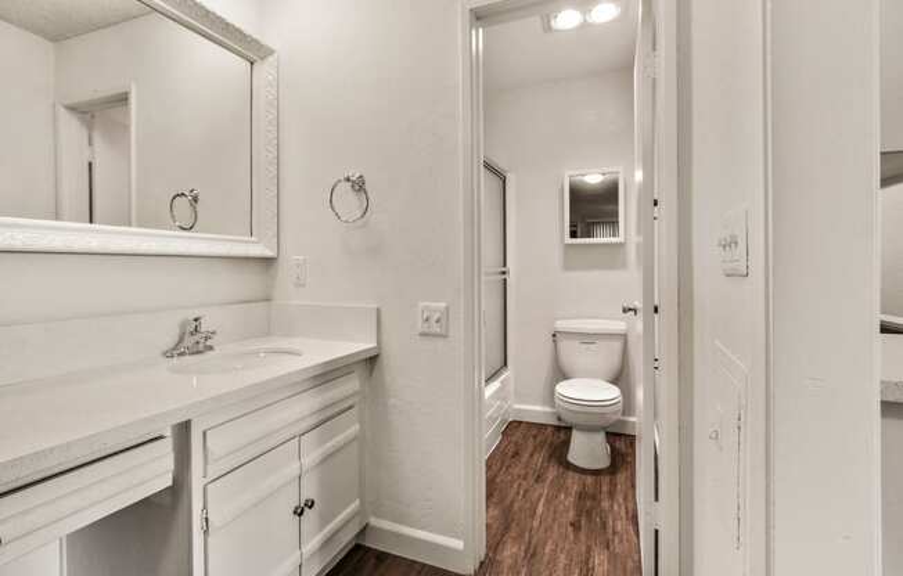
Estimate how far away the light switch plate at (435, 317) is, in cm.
152.2
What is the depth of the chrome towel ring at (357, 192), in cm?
161.4
